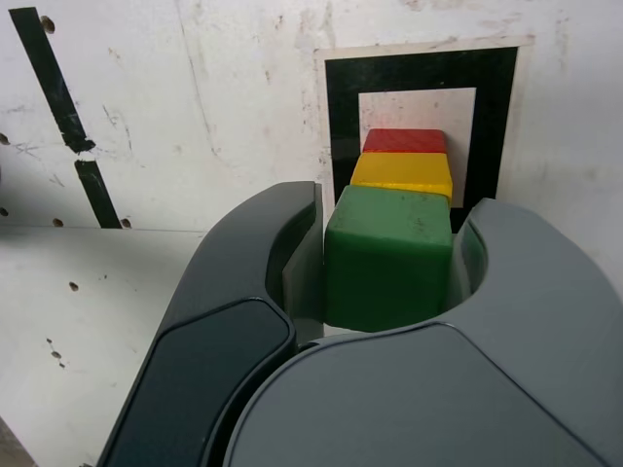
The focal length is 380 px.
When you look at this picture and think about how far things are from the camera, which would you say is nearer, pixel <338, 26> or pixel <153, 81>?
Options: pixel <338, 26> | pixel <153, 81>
pixel <338, 26>
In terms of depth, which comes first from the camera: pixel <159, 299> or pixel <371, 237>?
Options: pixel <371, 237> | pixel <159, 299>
pixel <371, 237>
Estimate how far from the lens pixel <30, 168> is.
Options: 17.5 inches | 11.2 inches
11.2 inches
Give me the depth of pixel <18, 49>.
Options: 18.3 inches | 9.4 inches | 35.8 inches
9.4 inches
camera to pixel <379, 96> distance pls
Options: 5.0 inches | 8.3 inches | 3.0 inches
8.3 inches
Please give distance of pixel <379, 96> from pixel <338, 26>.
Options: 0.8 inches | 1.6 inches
1.6 inches
